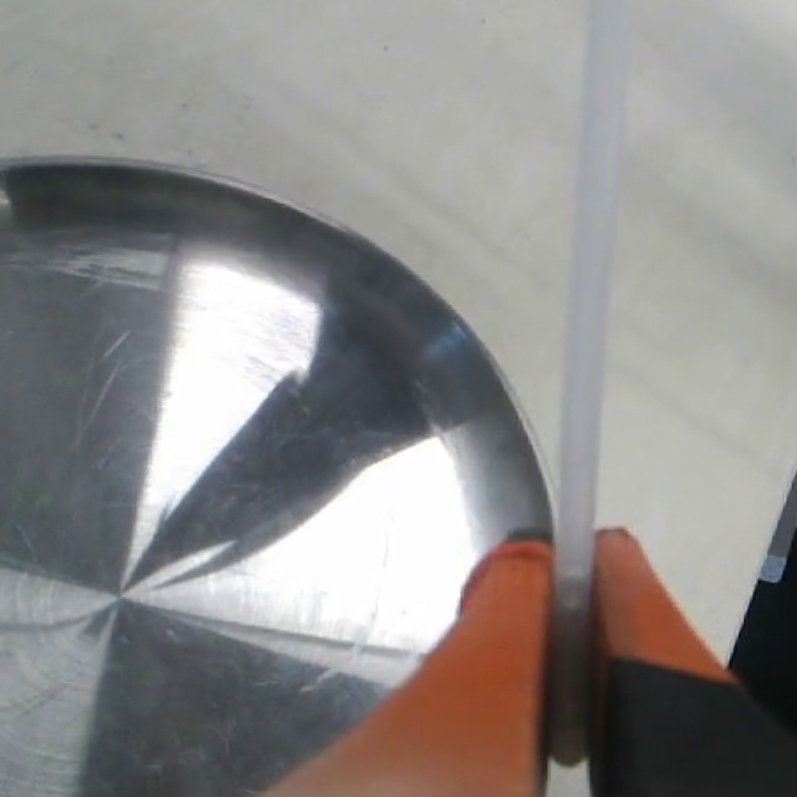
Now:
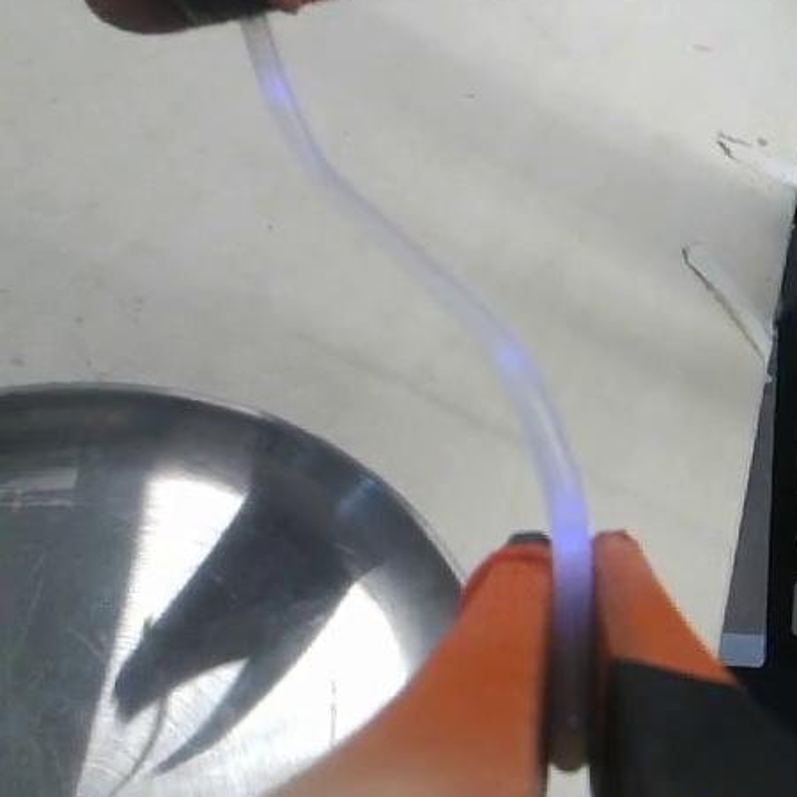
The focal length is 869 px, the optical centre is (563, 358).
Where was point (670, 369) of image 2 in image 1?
[764, 274]
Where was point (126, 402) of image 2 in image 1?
[224, 197]
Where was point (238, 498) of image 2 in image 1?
[326, 318]
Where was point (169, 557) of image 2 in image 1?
[248, 361]
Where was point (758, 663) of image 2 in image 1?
[776, 580]
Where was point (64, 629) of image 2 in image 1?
[139, 411]
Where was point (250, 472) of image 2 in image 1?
[343, 296]
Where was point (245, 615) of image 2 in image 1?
[314, 432]
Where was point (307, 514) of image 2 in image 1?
[387, 346]
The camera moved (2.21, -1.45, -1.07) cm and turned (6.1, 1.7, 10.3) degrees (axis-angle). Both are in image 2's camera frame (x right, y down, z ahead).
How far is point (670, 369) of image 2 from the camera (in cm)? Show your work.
In image 1: (764, 274)
Lens distortion: small
With the camera's turn undone = (764, 274) rotated by (-6.1, -1.7, -10.3) degrees = (726, 335)
Disparity in x = 726 - 670 = 56 px
Pixels from centre = 726 - 563 = 163 px
Depth = (focal length * move right - pixels from centre * move ahead) / disparity = (869 * 2.21 - 163 * (-1.07)) / 56 = (1920.49 - (-174.41)) / 56 = 2094.9 / 56 = 37.4 cm
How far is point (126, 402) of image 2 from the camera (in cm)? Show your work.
In image 1: (224, 197)
Lens distortion: small
With the camera's turn undone = (224, 197) rotated by (-6.1, -1.7, -10.3) degrees = (182, 355)
Disparity in x = 182 - 126 = 56 px
Pixels from centre = 182 - 563 = -381 px
Depth = (focal length * move right - pixels from centre * move ahead) / disparity = (869 * 2.21 - (-381) * (-1.07)) / 56 = (1920.49 - 407.67) / 56 = 1512.82 / 56 = 27.0 cm
